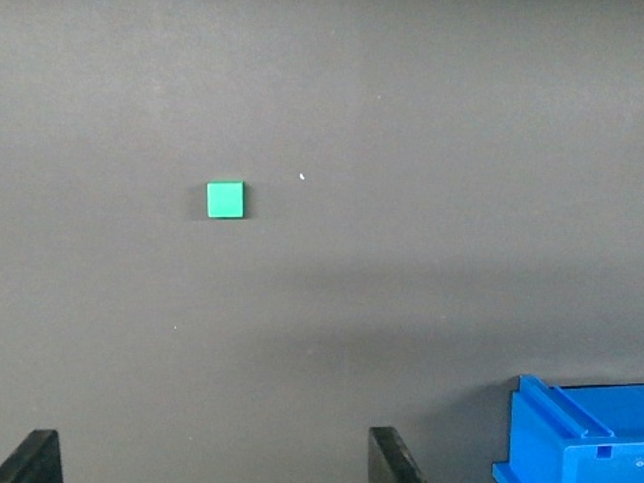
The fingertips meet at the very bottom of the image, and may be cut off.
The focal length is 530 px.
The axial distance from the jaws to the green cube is 396 millimetres.
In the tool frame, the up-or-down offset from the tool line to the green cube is 94 millimetres up.
